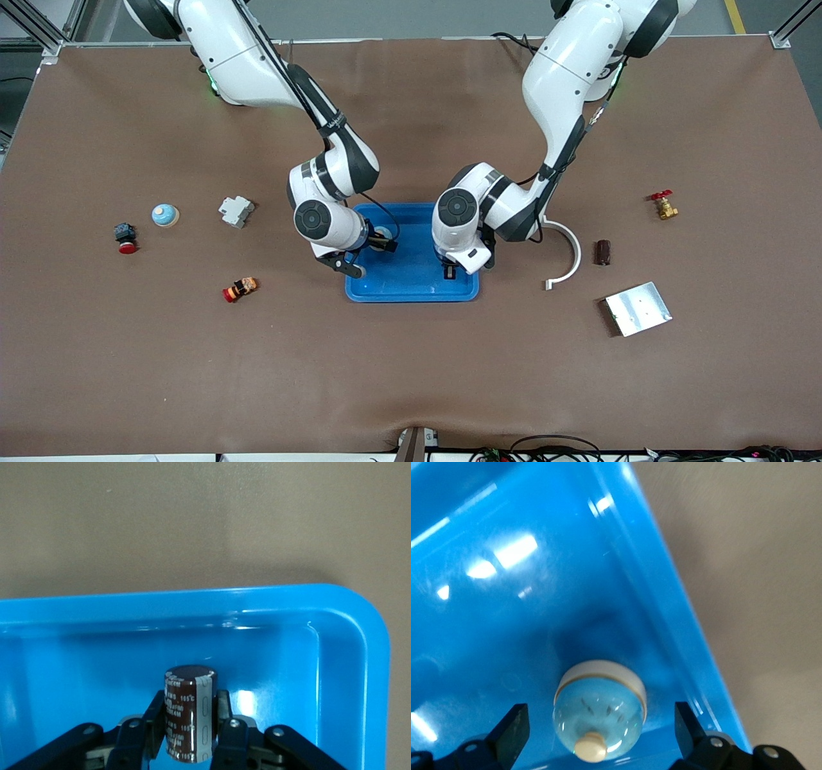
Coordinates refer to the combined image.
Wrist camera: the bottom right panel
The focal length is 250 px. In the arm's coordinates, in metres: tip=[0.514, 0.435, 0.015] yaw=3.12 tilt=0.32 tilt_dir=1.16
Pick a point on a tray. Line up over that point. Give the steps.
Tray: at (507, 623)
Where the gripper would land: (601, 707)
Error right in the picture ≈ -0.063 m
Error up in the picture ≈ 0.053 m
Picture right, in the arm's axes = (cos(yaw), sin(yaw)) = (cos(3.12), sin(3.12)) = (-1.000, 0.022)
Picture up, in the arm's axes = (-sin(yaw), cos(yaw)) = (-0.022, -1.000)
Move = error right · picture right + error up · picture up = -0.063 · (-1.000, 0.022) + 0.053 · (-0.022, -1.000) = (0.062, -0.054) m
Goal = tip + move = (0.514, 0.435) + (0.062, -0.054) = (0.576, 0.381) m
Distance to move = √(0.062² + (-0.054)²) = 0.082 m
Lined up already (within 0.02 m)? 0.082 ≥ 0.02, so no
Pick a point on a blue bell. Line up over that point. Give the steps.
Blue bell: at (598, 709)
Where the gripper would land: (601, 707)
Error right in the picture ≈ 0.001 m
Error up in the picture ≈ 0.013 m
Picture right, in the arm's axes = (cos(yaw), sin(yaw)) = (cos(3.12), sin(3.12)) = (-1.000, 0.022)
Picture up, in the arm's axes = (-sin(yaw), cos(yaw)) = (-0.022, -1.000)
Move = error right · picture right + error up · picture up = 0.001 · (-1.000, 0.022) + 0.013 · (-0.022, -1.000) = (-0.001, -0.013) m
Goal = tip + move = (0.514, 0.435) + (-0.001, -0.013) = (0.513, 0.422) m
Distance to move = √((-0.001)² + (-0.013)²) = 0.013 m
Lined up already (within 0.02 m)? 0.013 < 0.02, so yes
